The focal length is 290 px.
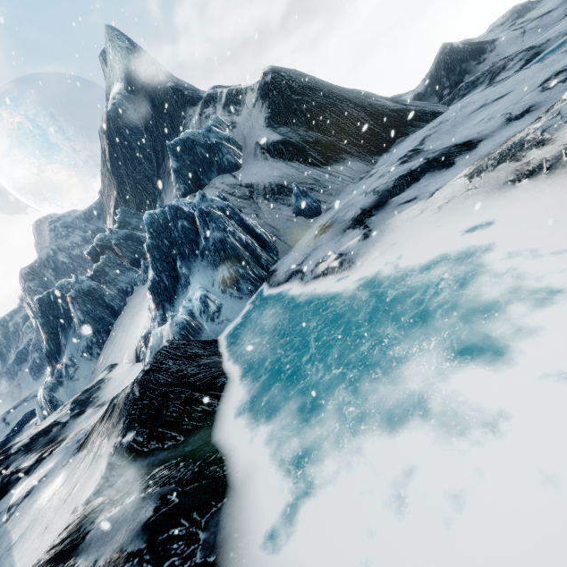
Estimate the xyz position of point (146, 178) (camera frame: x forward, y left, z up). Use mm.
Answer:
(33000, 15822, 12114)

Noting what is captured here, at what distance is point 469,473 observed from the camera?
2.57m

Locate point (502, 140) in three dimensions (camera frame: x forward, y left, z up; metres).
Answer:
(7.97, -6.07, 3.97)

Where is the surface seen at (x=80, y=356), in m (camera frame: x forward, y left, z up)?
(19.95, 14.20, -5.08)

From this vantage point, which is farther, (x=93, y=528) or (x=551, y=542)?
(x=93, y=528)

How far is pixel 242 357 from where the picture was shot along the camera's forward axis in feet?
25.9

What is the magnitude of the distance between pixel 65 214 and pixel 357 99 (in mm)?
81293

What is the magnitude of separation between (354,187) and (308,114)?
9.04 meters

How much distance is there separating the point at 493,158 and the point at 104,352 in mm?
22386

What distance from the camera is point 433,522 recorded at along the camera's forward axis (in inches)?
96.5

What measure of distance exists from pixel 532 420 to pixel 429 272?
3234 millimetres

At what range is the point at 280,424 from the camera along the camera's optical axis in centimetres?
464

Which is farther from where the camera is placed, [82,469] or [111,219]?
[111,219]

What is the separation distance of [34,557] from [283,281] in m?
8.48

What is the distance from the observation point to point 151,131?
3467 cm

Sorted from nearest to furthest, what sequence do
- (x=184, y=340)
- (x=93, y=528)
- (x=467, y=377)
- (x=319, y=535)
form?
(x=319, y=535)
(x=467, y=377)
(x=93, y=528)
(x=184, y=340)

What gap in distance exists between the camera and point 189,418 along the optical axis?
5.71 m

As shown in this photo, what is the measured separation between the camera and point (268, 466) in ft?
13.0

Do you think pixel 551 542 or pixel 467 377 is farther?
pixel 467 377

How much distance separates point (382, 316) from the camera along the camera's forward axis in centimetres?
540

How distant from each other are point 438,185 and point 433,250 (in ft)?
10.7

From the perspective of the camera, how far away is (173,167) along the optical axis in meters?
20.6

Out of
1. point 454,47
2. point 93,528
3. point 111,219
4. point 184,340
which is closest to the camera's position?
point 93,528
